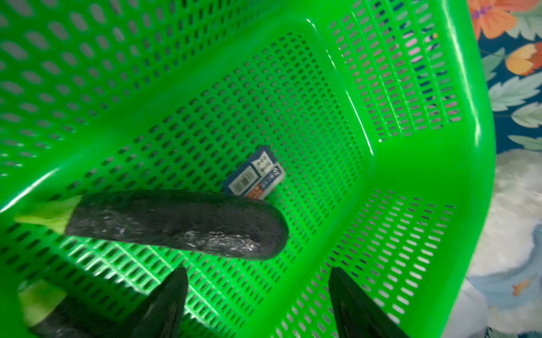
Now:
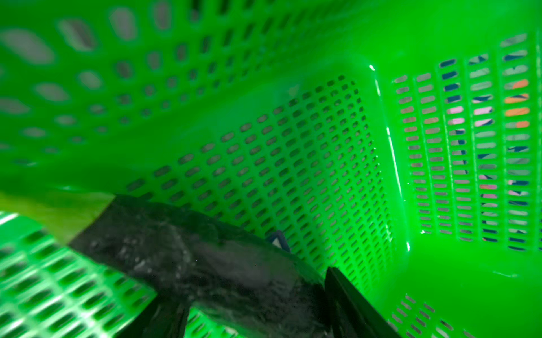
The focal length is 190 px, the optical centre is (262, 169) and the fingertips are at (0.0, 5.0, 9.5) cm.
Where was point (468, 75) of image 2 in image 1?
[371, 8]
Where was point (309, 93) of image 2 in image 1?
[266, 48]
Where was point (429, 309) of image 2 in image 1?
[391, 193]
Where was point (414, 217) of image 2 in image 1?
[371, 130]
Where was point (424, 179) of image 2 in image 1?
[369, 96]
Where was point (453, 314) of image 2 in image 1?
[411, 189]
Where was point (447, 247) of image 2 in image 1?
[398, 144]
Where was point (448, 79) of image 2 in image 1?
[362, 15]
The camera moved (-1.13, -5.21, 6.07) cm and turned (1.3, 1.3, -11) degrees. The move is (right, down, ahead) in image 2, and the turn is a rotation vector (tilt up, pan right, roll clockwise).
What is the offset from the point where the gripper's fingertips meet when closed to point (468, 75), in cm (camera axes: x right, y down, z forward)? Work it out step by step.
In image 1: (371, 8)
Lens distortion: small
Corrected for the turn = (371, 8) rotated by (-1.3, -1.3, 11) degrees = (391, 40)
Shift in x = 391 - 468 = -77 px
Pixels from centre = 391 - 262 = 129 px
Depth = (focal length × move right - pixels from centre × move ahead) / shift = (190 × (-1.13) - 129 × 6.07) / (-77) = (-214.7 - 783.03) / (-77) = -997.73 / (-77) = 13.0 cm
Right of the camera ≈ 14.2 cm
Down from the camera ≈ -6.1 cm
Offset = (right, down, depth) - fingertips = (14.2, -6.1, 13.0) - (0.0, 5.0, 9.5) = (14.2, -11.1, 3.5) cm
Would the fingertips close on that exact spot? no
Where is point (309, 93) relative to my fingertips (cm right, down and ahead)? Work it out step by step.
In image 1: (266, 48)
Lens distortion: small, but non-square pixels can throw off triangulation
Depth ≈ 12.4 cm
Right of the camera ≈ 3.1 cm
Down from the camera ≈ -4.7 cm
Offset = (right, down, depth) - fingertips = (3.1, -4.7, 12.4) - (0.0, 5.0, 9.5) = (3.1, -9.7, 2.9) cm
Would the fingertips close on that exact spot? no
